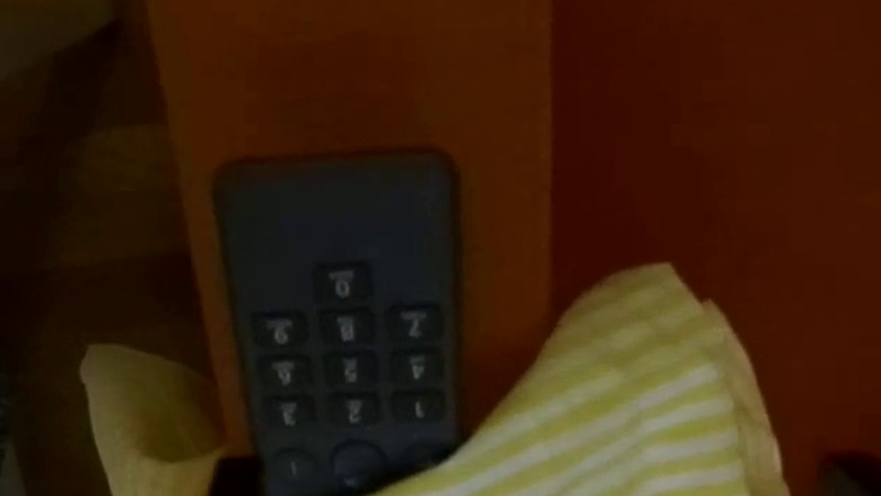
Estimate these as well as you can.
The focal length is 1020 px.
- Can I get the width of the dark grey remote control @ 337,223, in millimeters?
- 44 mm
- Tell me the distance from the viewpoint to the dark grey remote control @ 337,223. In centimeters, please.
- 19.3 cm
